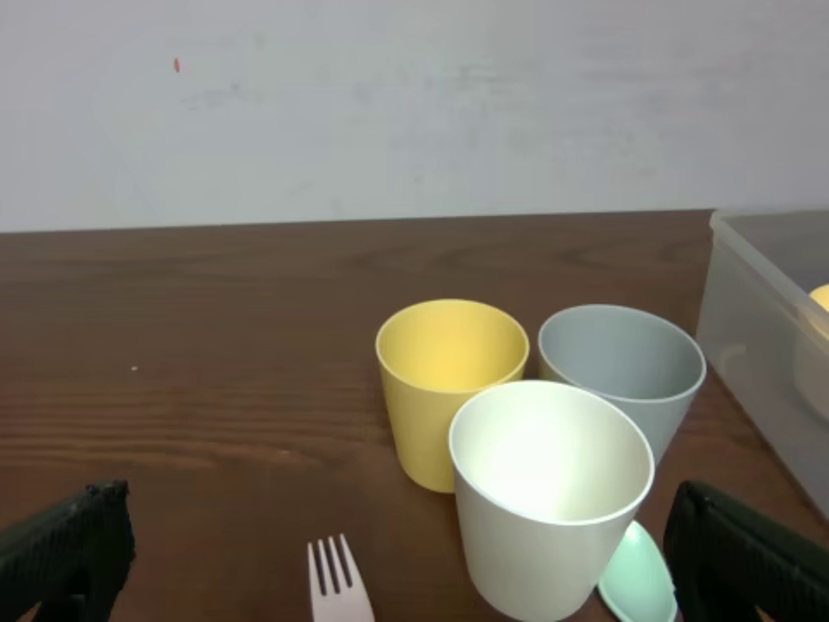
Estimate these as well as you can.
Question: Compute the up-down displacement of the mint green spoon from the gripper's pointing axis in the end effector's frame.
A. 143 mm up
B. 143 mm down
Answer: B

